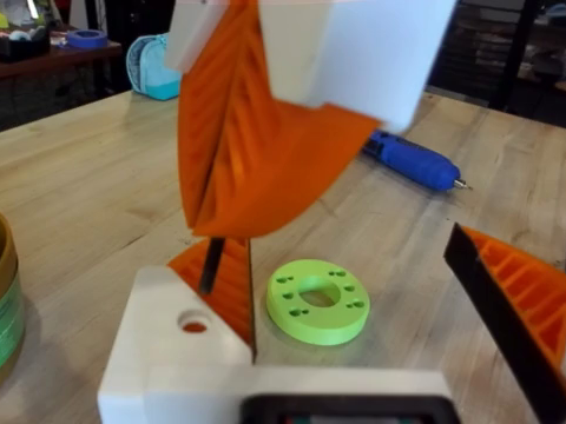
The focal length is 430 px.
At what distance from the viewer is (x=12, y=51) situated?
110.5cm

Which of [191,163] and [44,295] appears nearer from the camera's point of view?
[191,163]

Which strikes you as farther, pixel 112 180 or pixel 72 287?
pixel 112 180

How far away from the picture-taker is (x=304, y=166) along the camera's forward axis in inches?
3.25

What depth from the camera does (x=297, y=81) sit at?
7.0 cm

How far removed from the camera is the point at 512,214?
1.800 feet

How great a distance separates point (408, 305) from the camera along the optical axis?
15.53 inches

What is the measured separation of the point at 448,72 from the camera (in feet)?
5.118

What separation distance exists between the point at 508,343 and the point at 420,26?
4.07 inches

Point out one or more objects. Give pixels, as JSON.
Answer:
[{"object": "screw", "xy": [212, 265]}]

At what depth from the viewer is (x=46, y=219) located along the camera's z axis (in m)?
0.427

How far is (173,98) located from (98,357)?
522mm

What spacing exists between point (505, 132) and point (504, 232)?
0.325m

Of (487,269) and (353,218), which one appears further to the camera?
(353,218)

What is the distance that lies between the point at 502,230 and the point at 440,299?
16.6 cm

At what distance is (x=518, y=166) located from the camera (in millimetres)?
663

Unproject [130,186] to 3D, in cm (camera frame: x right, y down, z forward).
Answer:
(-18.0, -3.0, 49.4)

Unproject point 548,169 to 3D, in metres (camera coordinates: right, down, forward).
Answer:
(0.391, -0.063, 0.667)
